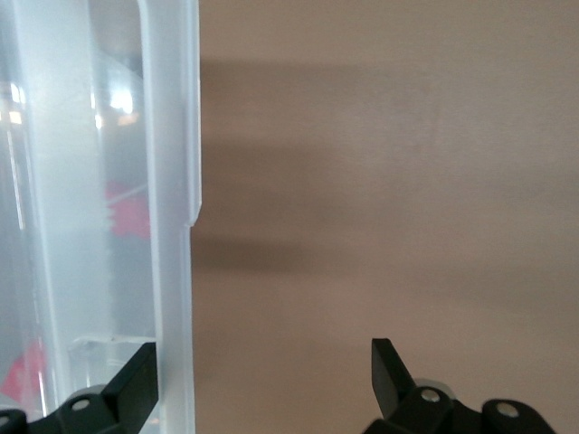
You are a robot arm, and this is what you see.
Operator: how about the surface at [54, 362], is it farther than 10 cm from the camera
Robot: yes
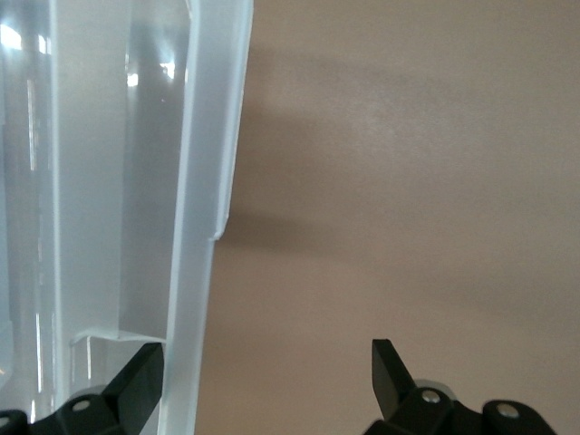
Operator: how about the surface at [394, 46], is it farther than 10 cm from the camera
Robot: yes
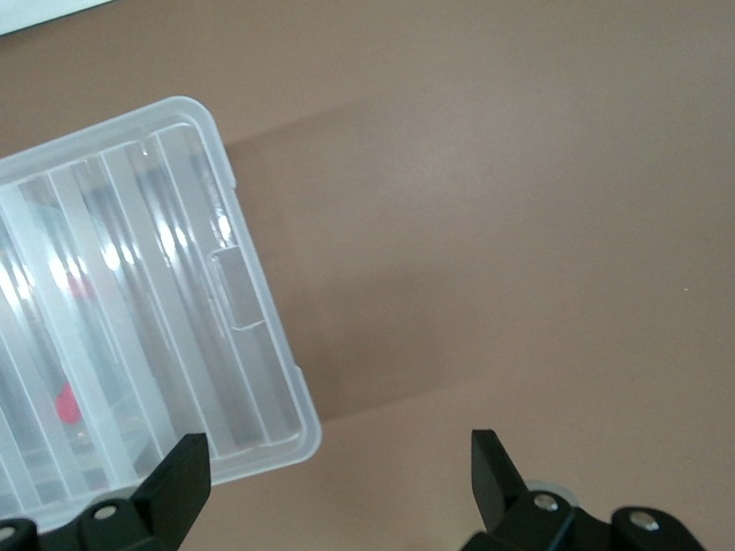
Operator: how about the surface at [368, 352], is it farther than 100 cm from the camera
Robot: no
